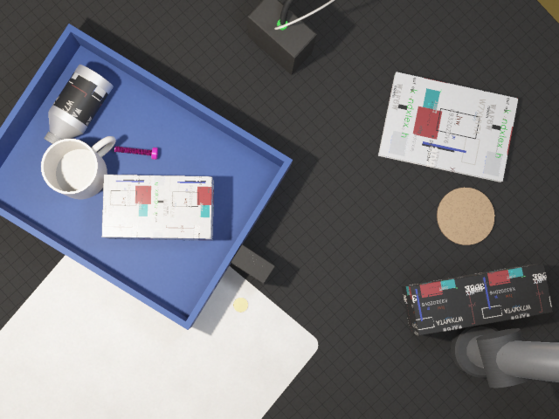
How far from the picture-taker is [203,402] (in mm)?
1273

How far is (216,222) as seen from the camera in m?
1.295

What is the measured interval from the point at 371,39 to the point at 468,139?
22.7 cm

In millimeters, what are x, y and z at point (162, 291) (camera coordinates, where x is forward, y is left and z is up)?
(1283, 184, -129)

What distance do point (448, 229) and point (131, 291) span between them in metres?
0.509

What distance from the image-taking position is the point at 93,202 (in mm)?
1291

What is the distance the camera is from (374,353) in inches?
50.74

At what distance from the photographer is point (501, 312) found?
1230mm

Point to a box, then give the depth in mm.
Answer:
(252, 264), 1223 mm

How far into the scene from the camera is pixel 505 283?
48.60 inches

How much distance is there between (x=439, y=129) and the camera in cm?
131.2

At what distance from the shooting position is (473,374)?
1257mm

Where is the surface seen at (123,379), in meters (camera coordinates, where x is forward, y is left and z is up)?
(1.272, 0.244, -0.265)

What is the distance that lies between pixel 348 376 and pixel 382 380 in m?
0.053

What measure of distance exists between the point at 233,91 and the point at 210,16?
130mm

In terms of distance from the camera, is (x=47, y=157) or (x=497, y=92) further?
(x=497, y=92)
